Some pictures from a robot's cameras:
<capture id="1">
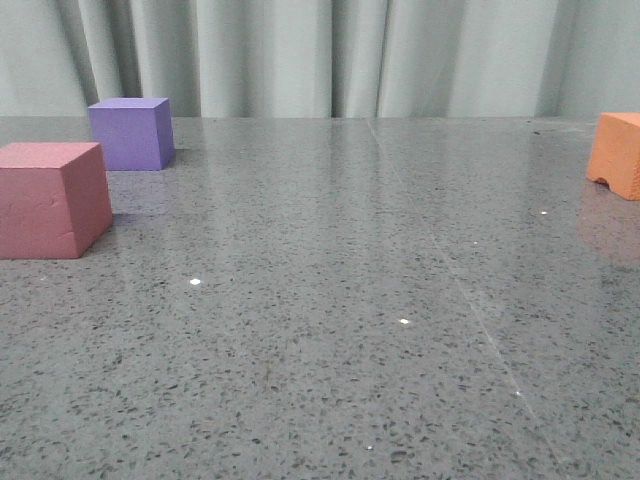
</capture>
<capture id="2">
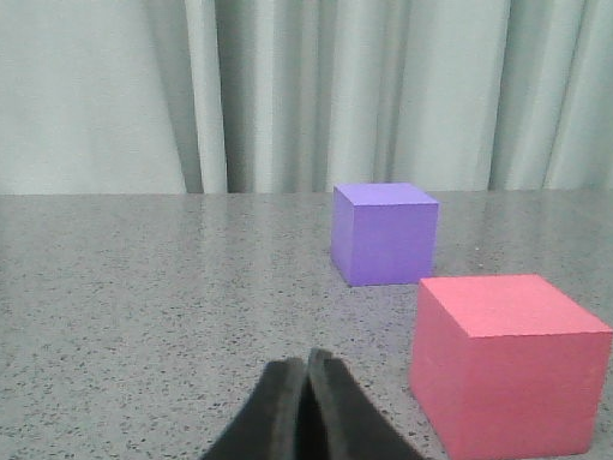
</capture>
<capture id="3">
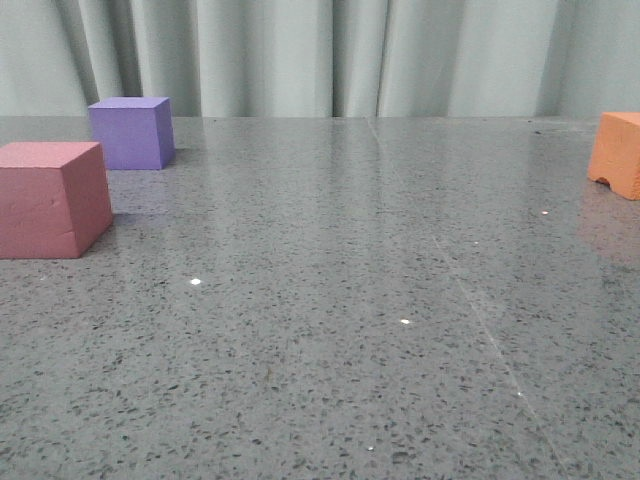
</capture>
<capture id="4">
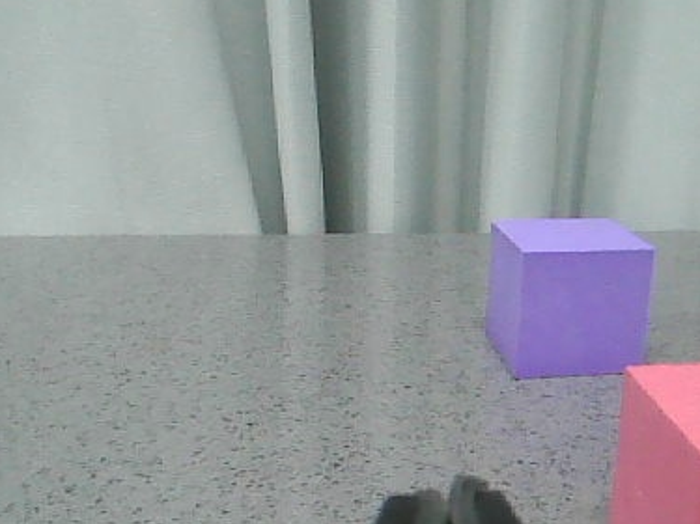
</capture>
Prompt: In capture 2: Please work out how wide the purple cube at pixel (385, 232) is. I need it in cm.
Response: 8.0 centimetres

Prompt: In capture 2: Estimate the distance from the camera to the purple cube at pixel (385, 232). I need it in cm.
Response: 40.2 centimetres

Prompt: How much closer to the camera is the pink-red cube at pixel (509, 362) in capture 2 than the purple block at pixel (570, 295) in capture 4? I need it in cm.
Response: 17.3 centimetres

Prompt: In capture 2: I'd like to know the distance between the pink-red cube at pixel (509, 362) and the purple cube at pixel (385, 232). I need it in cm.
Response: 18.4 centimetres

